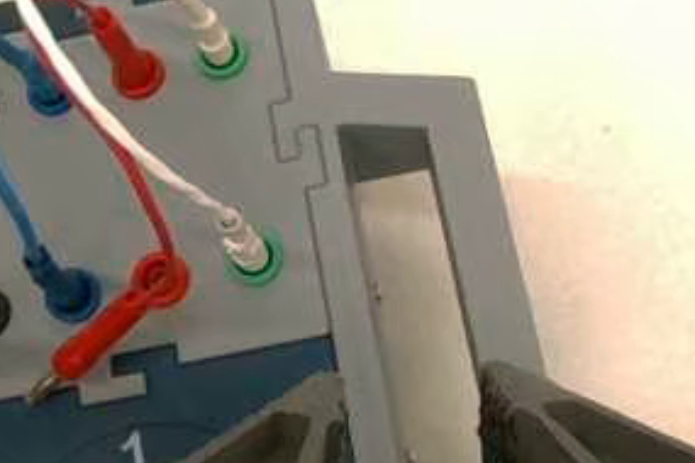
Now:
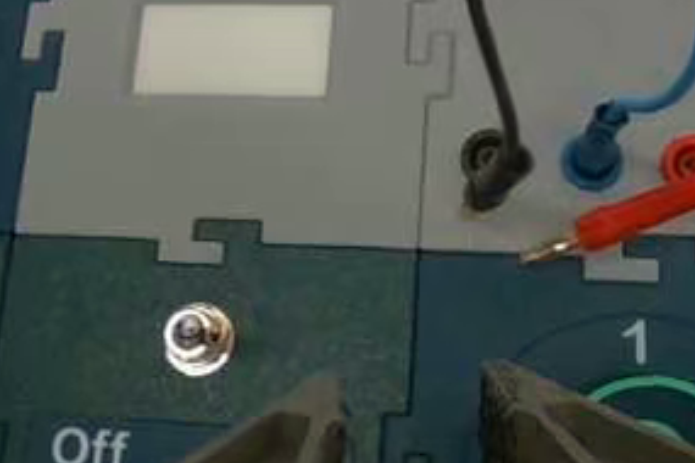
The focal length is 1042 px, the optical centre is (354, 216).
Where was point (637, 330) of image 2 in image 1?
[133, 442]
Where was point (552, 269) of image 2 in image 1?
[53, 403]
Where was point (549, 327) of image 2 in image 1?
[56, 458]
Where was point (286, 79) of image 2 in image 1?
out of view
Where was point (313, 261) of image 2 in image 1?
out of view
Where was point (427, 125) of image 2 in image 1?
out of view
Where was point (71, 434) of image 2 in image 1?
out of view
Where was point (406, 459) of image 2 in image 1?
out of view
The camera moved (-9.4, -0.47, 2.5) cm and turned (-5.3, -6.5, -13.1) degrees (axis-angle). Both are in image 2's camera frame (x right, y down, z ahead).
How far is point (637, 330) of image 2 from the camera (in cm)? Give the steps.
Match in image 1: (133, 442)
Lens distortion: small
Corrected for the turn = (133, 442) rotated by (5.3, 6.5, 13.1) degrees = (222, 300)
Parallax in x = 222 − 637 = -415 px
Pixels from centre = 222 − 354 = -132 px
Depth = (focal length × move right − pixels from centre × move ahead) / parallax = (1042 × (-9.4) − (-132) × 2.5) / (-415) = (-9794.8 − (-330)) / (-415) = -9464.8 / (-415) = 22.8 cm
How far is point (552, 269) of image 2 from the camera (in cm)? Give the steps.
Match in image 1: (53, 403)
Lens distortion: small
Corrected for the turn = (53, 403) rotated by (5.3, 6.5, 13.1) degrees = (157, 245)
Parallax in x = 157 − 552 = -395 px
Pixels from centre = 157 − 354 = -197 px
Depth = (focal length × move right − pixels from centre × move ahead) / parallax = (1042 × (-9.4) − (-197) × 2.5) / (-395) = (-9794.8 − (-492.5)) / (-395) = -9302.3 / (-395) = 23.6 cm
